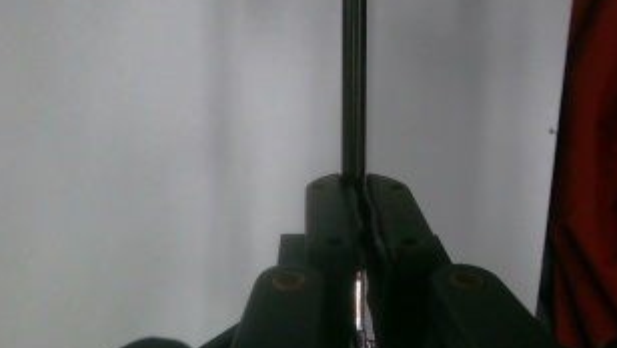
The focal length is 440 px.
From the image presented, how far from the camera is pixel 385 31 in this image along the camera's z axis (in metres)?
0.163

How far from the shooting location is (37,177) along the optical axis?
14.5cm

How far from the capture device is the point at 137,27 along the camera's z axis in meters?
0.152

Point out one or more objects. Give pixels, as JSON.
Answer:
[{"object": "rod", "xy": [351, 65]}]

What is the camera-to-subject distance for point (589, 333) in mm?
212

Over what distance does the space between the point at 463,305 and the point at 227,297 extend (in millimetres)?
103

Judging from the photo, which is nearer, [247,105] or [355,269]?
[355,269]

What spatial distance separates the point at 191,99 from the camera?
0.153 metres

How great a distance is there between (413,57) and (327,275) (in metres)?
0.112

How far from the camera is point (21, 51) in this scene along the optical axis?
5.78 inches

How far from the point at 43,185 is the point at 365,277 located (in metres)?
0.117

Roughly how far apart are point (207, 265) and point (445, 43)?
12.1 centimetres

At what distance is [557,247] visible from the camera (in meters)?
0.211

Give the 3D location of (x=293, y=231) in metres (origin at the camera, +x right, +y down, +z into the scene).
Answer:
(-0.005, 0.020, 0.155)

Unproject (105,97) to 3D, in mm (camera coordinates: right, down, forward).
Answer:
(-69, -26, 149)

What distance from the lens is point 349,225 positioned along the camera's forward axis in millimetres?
85

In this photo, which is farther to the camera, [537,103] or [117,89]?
[537,103]

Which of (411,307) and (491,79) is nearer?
(411,307)
